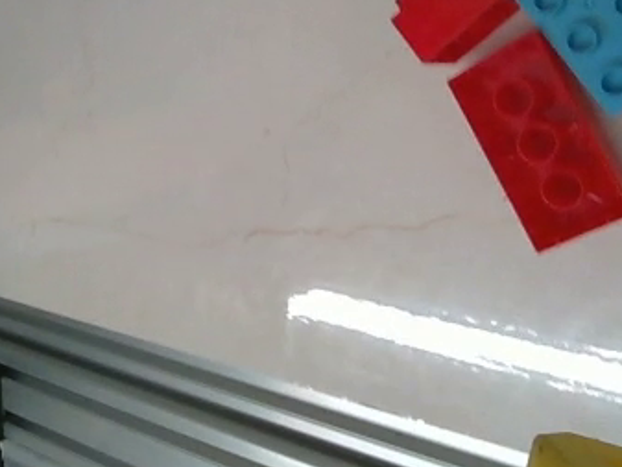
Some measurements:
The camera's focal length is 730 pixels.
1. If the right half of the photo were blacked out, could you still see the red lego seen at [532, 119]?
No
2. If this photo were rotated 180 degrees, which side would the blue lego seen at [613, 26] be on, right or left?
Left
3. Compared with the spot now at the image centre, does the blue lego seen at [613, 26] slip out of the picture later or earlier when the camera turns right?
Later
